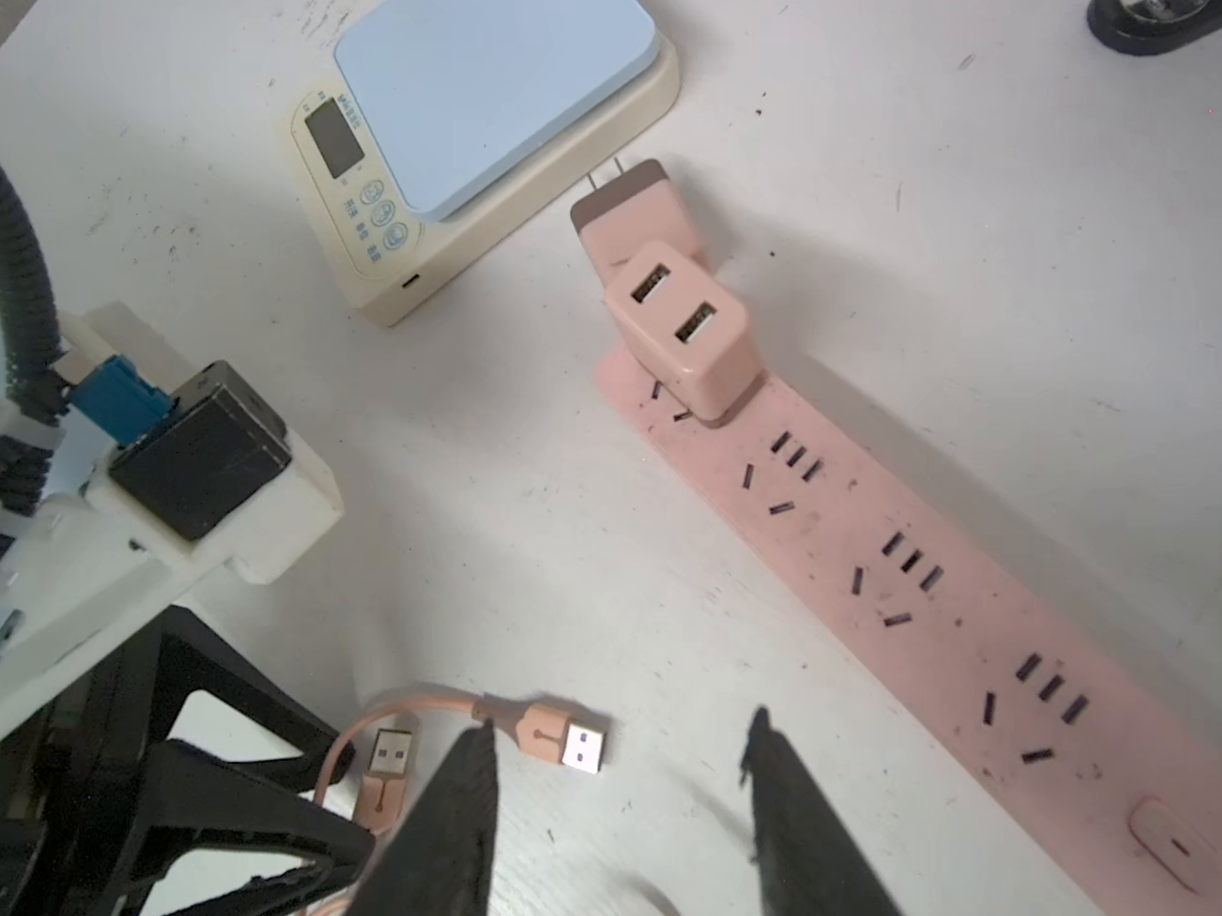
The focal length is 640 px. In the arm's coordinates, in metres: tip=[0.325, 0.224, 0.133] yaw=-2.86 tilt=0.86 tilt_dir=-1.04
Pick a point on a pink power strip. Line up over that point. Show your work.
Pink power strip: pixel (1202, 872)
Spot straight below the gripper: (720, 712)
Offset right in the picture ≈ 0.112 m
Offset up in the picture ≈ -0.026 m
Picture right, in the arm's axes = (cos(yaw), sin(yaw)) = (cos(-2.86), sin(-2.86)) = (-0.961, -0.278)
Picture up, in the arm's axes = (-sin(yaw), cos(yaw)) = (0.278, -0.961)
Move = offset right × picture right + offset up × picture up = 0.112 × (-0.961, -0.278) + (-0.026) × (0.278, -0.961) = (-0.115, -0.006) m
Goal = tip + move = (0.325, 0.224) + (-0.115, -0.006) = (0.210, 0.218) m
Length of the move = √((-0.115)² + (-0.006)²) = 0.115 m
Already lined up (within 0.02 m)? 0.115 ≥ 0.02, so no
